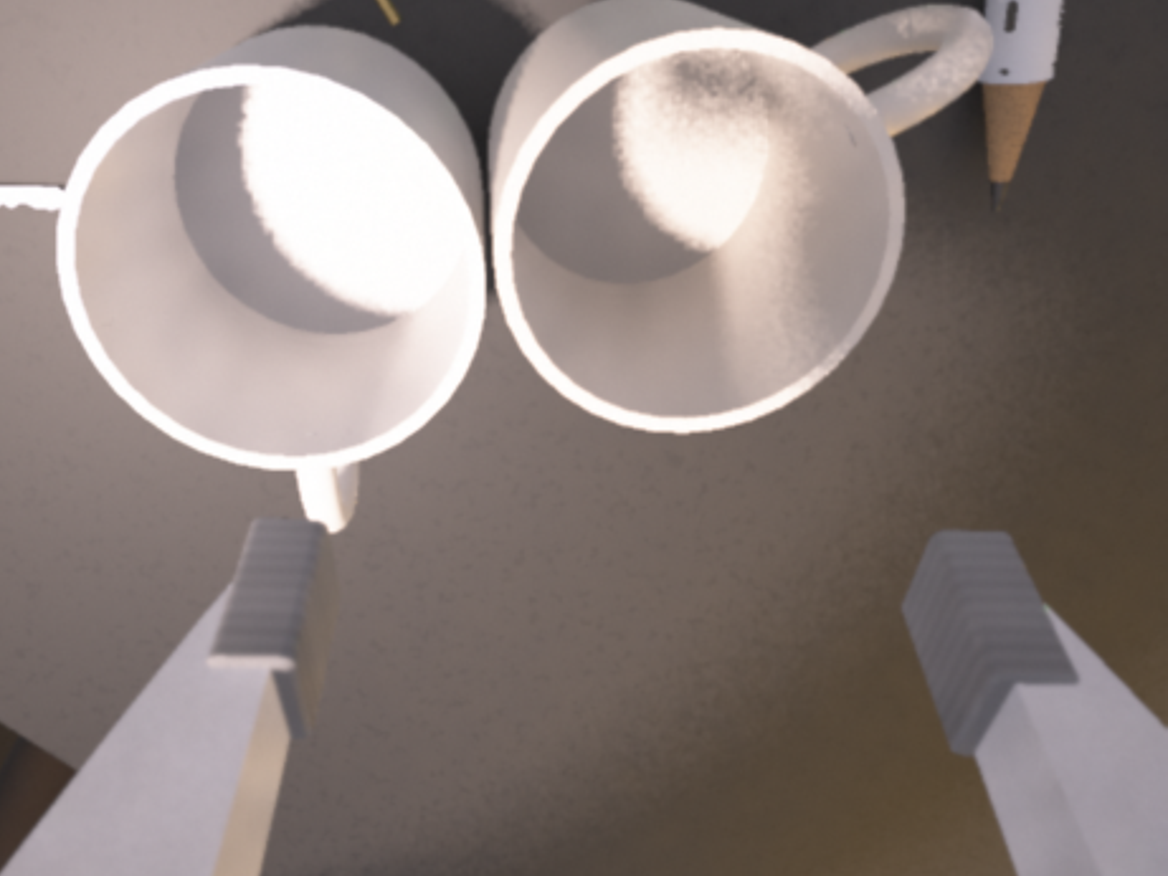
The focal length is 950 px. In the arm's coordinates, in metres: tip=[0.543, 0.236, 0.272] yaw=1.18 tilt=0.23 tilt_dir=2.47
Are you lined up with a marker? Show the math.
Marker: pixel (1019, 51)
Spot straight below the gripper: (533, 173)
Error right in the image ≈ 0.128 m
Error up in the image ≈ 0.034 m
Image right, in the arm's axes = (cos(yaw), sin(yaw)) = (cos(1.18), sin(1.18)) = (0.381, 0.925)
Image up, in the arm's axes = (-sin(yaw), cos(yaw)) = (-0.925, 0.381)
Move = error right * image right + error up * image up = 0.128 * (0.381, 0.925) + 0.034 * (-0.925, 0.381) = (0.017, 0.131) m
Goal = tip + move = (0.543, 0.236) + (0.017, 0.131) = (0.560, 0.367) m
Distance to move = sqrt(0.017^2 + 0.131^2) = 0.132 m
Lined up (within 0.02 m)? 0.132 >= 0.02, so no
